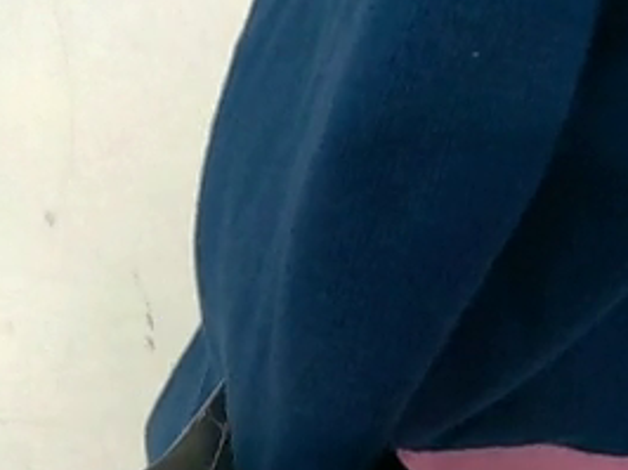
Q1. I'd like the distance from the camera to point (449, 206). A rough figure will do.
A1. About 9 centimetres from the camera.

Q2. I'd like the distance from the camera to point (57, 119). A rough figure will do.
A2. About 42 centimetres from the camera.

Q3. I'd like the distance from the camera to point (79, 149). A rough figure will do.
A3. About 42 centimetres from the camera.

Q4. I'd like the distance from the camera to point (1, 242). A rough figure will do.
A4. About 42 centimetres from the camera.

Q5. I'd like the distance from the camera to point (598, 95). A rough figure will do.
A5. About 11 centimetres from the camera.

